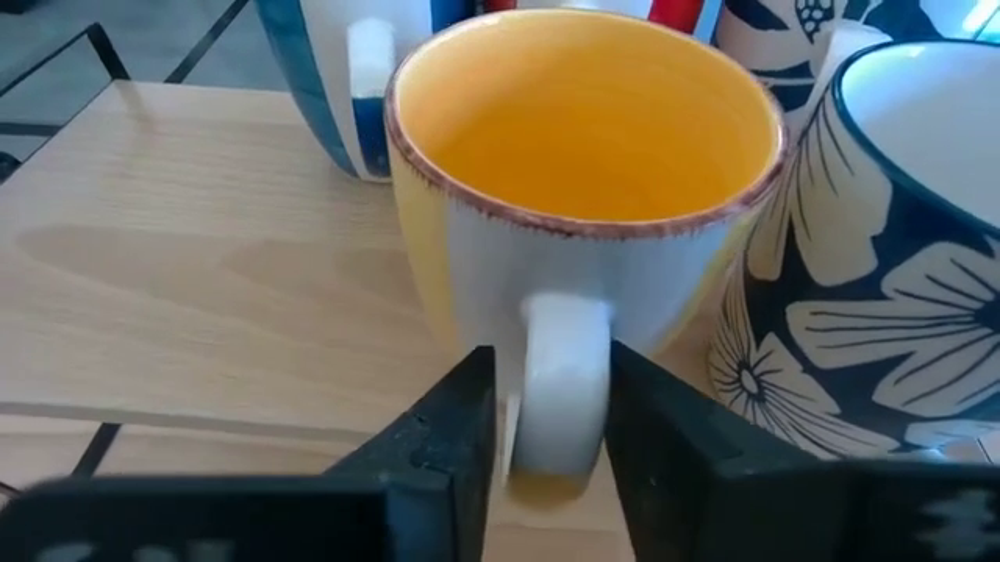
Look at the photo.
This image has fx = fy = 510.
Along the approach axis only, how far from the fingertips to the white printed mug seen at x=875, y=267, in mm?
5

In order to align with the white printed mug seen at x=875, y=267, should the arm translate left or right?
right

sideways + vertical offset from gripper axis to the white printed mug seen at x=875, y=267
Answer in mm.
69 to the right, 21 up

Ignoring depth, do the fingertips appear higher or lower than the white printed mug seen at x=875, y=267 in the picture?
lower

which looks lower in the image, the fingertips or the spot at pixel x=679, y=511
the spot at pixel x=679, y=511

